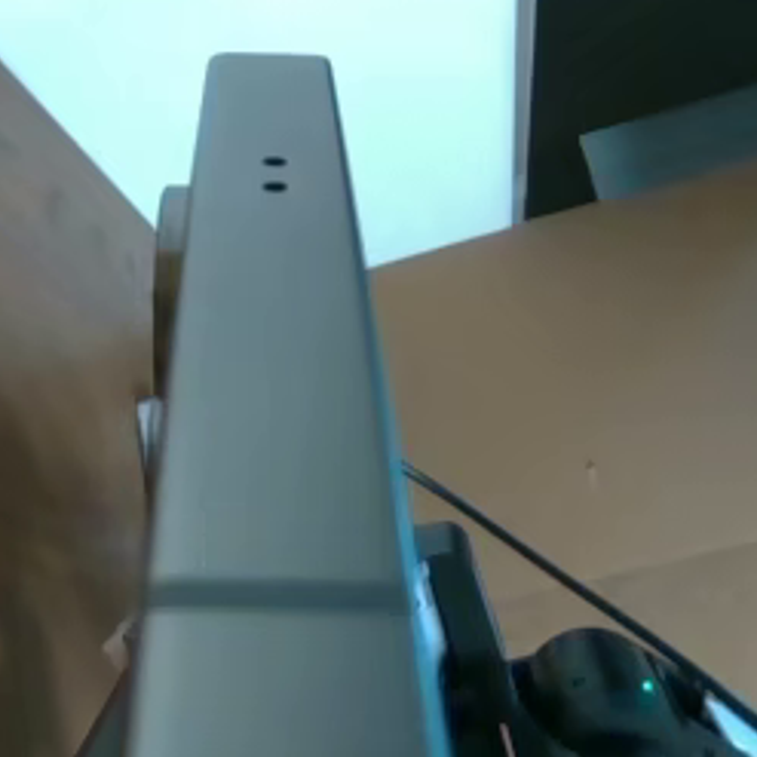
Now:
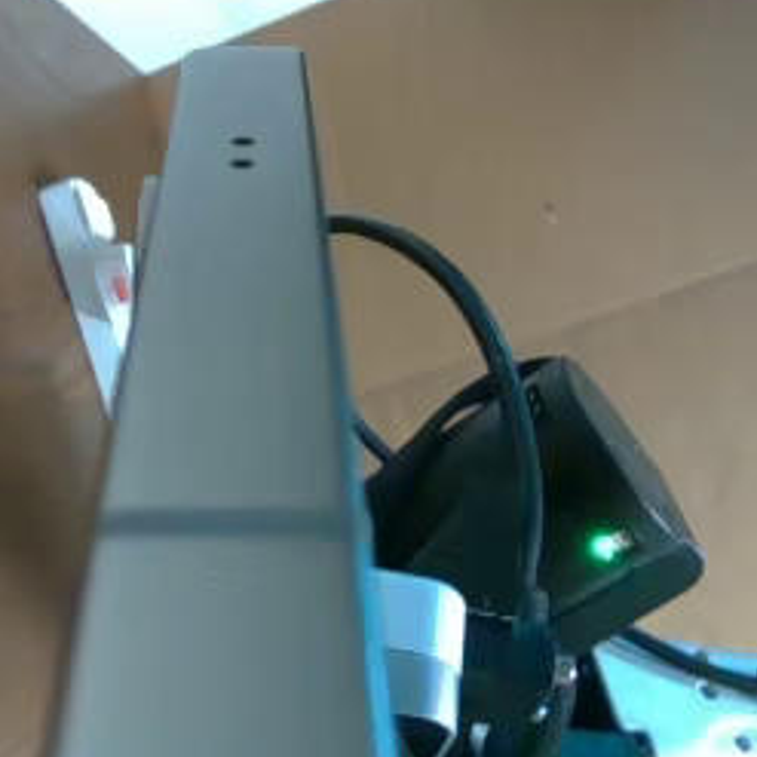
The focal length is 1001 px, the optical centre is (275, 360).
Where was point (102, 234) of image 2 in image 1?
hidden
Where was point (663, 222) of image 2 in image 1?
[696, 489]
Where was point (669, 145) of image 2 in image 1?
[703, 419]
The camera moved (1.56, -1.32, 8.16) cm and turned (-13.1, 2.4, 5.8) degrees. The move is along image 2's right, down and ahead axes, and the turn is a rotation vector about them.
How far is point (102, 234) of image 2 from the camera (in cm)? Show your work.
Match in image 1: hidden, so can't triangulate
Estimated depth ≈ 69.2 cm
